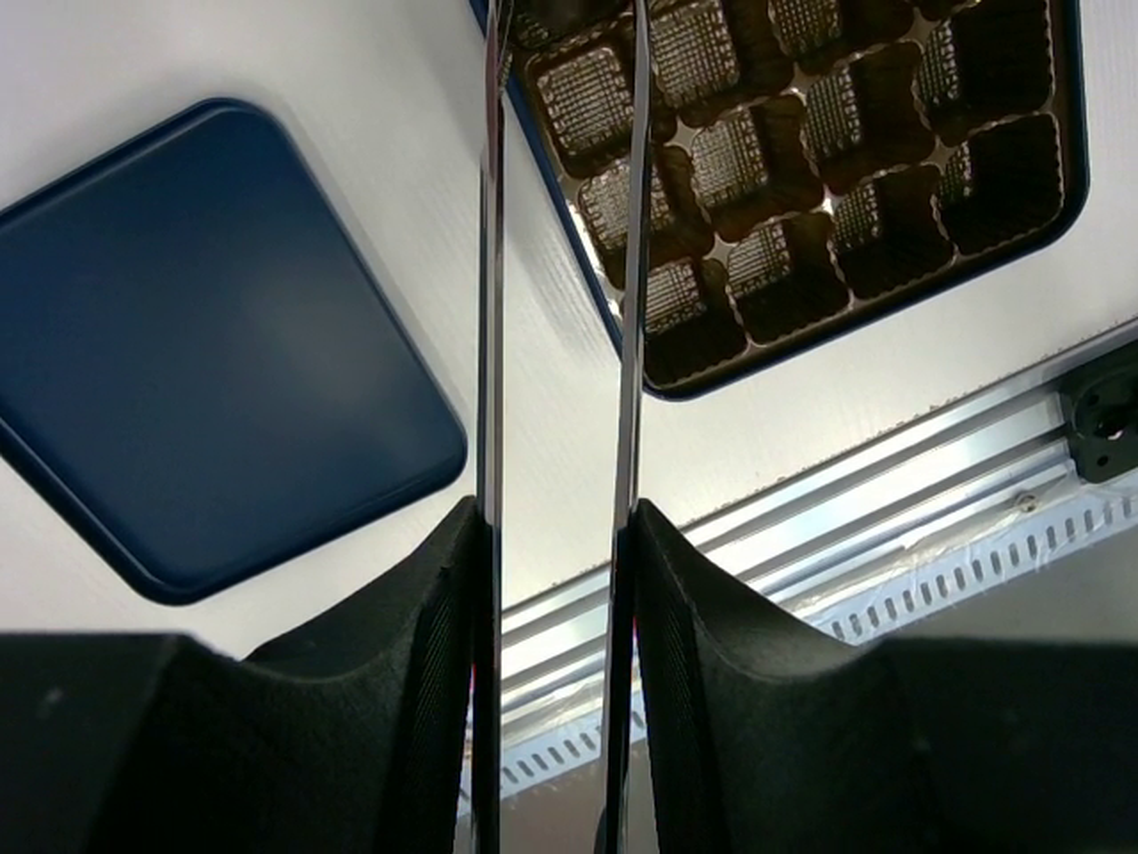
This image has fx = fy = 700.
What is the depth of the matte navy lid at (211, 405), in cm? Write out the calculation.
Real size ~ 19.0 cm
Endpoints: (75, 173), (298, 552)
Apparent size = sqrt((298 - 75)**2 + (552 - 173)**2) = 440 px
Distance from the camera = focal length * real size / apparent size = 700 * 19.0 / 440 = 30.2 cm
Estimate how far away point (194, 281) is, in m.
0.292
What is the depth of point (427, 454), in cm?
33.6
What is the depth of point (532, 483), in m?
0.351
